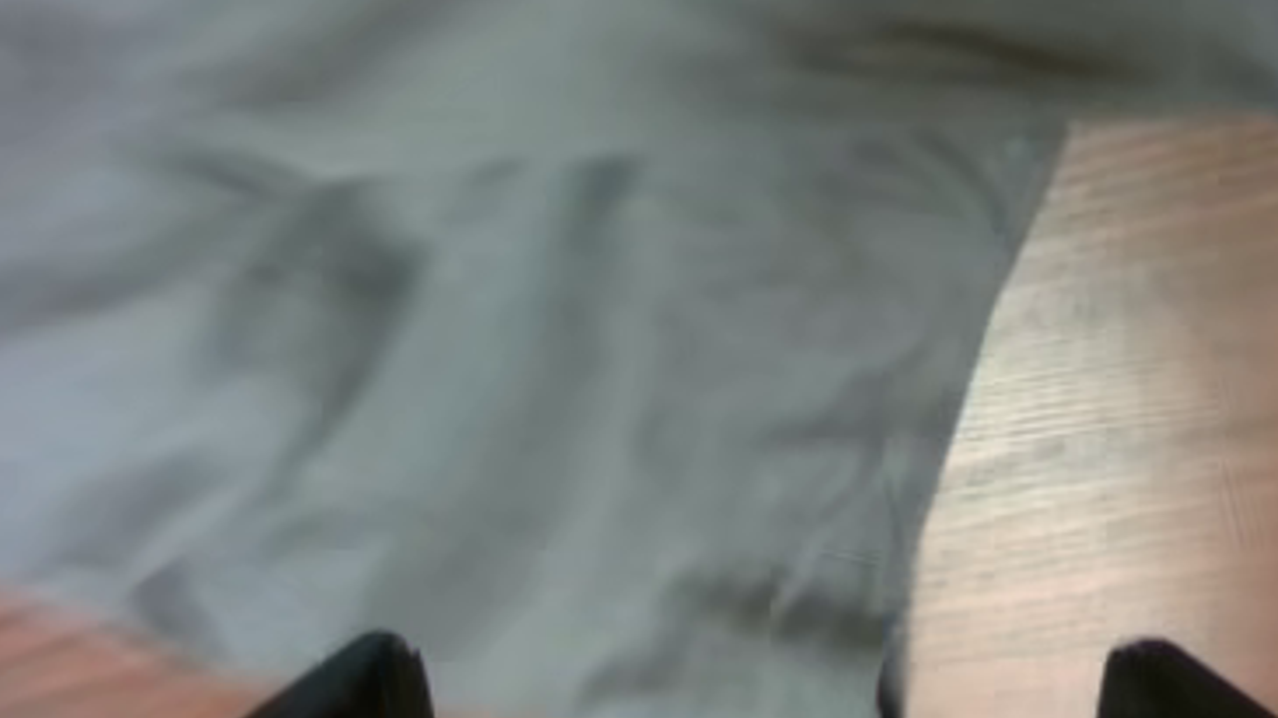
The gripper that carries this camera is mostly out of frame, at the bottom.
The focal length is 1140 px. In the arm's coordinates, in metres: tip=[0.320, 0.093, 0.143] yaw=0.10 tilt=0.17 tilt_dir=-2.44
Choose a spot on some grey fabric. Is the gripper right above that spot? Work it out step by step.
Grey fabric: at (386, 61)
Where the gripper would land: (871, 74)
Gap right in the image: about -0.103 m
Gap up in the image: about -0.004 m
Image right, in the arm's axes = (cos(yaw), sin(yaw)) = (cos(0.10), sin(0.10)) = (0.995, 0.100)
Image up, in the arm's axes = (-sin(yaw), cos(yaw)) = (-0.100, 0.995)
Move = gap right * image right + gap up * image up = -0.103 * (0.995, 0.100) + (-0.004) * (-0.100, 0.995) = (-0.102, -0.014) m
Target = tip + move = (0.320, 0.093) + (-0.102, -0.014) = (0.218, 0.079) m
Length of the move = sqrt((-0.102)^2 + (-0.014)^2) = 0.103 m
Lined up (within 0.02 m)? 0.103 >= 0.02, so no
